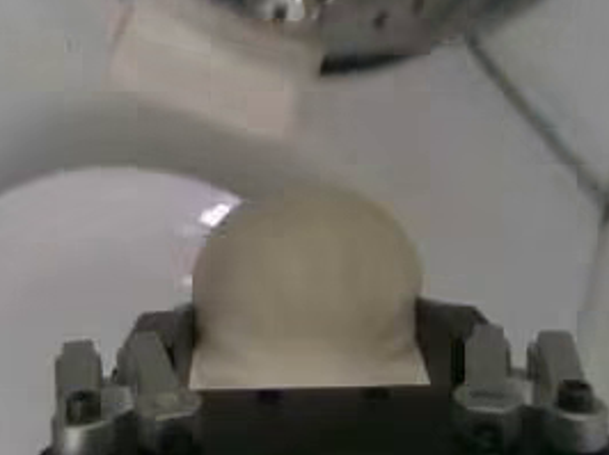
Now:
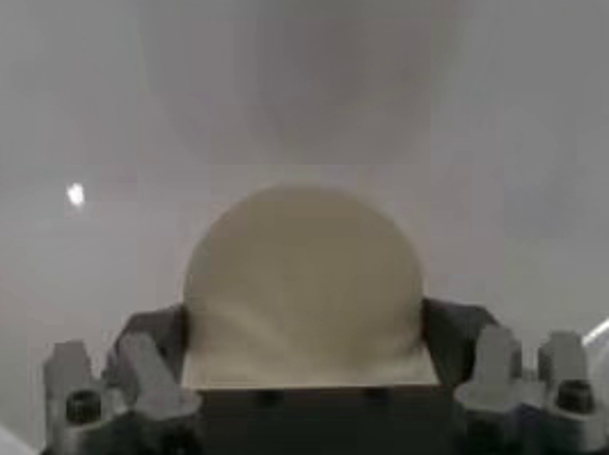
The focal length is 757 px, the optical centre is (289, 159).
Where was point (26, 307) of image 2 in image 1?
out of view
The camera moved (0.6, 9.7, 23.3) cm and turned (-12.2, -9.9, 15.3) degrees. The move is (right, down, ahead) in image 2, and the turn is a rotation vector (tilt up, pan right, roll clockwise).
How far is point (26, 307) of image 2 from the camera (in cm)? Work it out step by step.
Match in image 1: out of view, so can't triangulate
Estimated depth: about 27.5 cm
